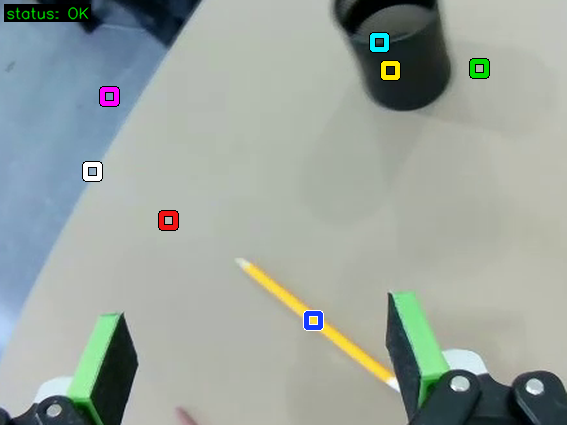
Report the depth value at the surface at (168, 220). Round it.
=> 46 cm
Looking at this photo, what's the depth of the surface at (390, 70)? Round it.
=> 34 cm
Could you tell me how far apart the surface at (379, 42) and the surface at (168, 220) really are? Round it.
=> 27 cm
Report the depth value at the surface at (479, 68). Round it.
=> 38 cm
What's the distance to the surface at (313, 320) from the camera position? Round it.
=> 37 cm
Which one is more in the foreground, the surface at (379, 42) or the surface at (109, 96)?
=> the surface at (379, 42)
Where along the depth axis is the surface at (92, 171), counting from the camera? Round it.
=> 189 cm
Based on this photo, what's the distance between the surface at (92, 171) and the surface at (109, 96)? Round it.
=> 37 cm
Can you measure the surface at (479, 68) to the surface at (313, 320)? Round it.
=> 26 cm
